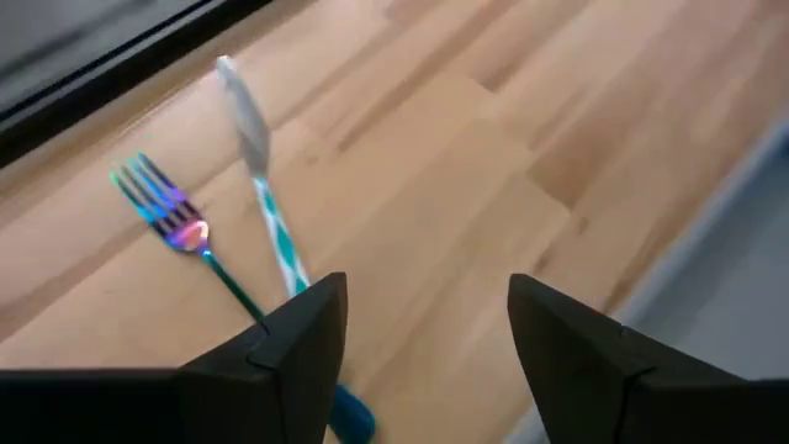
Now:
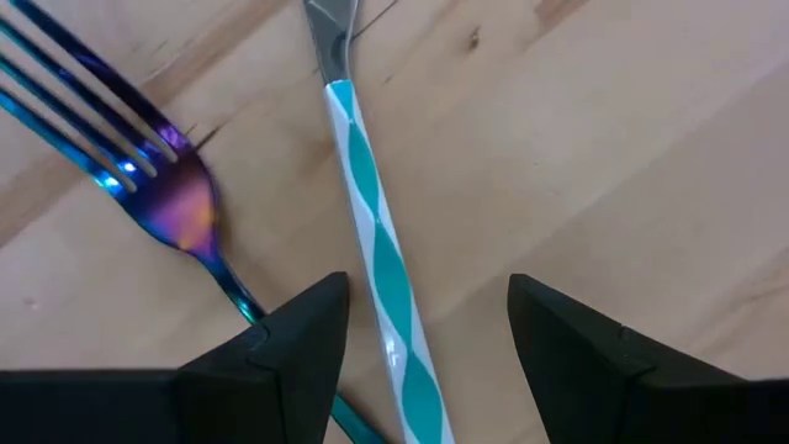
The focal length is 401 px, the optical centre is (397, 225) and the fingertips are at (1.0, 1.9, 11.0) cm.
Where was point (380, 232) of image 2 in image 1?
[281, 232]
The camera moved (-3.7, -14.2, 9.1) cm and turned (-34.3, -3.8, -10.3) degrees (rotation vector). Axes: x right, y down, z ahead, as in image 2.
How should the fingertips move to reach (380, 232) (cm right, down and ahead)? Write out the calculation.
Same point in image 1: (281, 232)
Lens distortion: small
Corrected for the turn = (281, 232) rotated by (34.3, 3.8, 10.3) degrees = (314, -60)
Disparity in y = -60 - 232 = -292 px
Pixels from centre = -60 - 225 = -285 px
Depth = (focal length × move down - pixels from centre × move ahead) / disparity = (401 × (-14.2) - (-285) × 9.1) / (-292) = (-5694.2 - (-2593.5)) / (-292) = -3100.7 / (-292) = 10.6 cm
Right of the camera = (x - centre x) × depth / focal length = (380 - 397) × 10.6 / 401 = -0.4 cm
Down from the camera = (y - centre y) × depth / focal length = (232 - 225) × 10.6 / 401 = 0.2 cm
Offset = (right, down, depth) - fingertips = (-0.4, 0.2, 10.6) - (1.0, 1.9, 11.0) = (-1.4, -1.7, -0.4) cm
Would the fingertips close on that exact spot? maybe
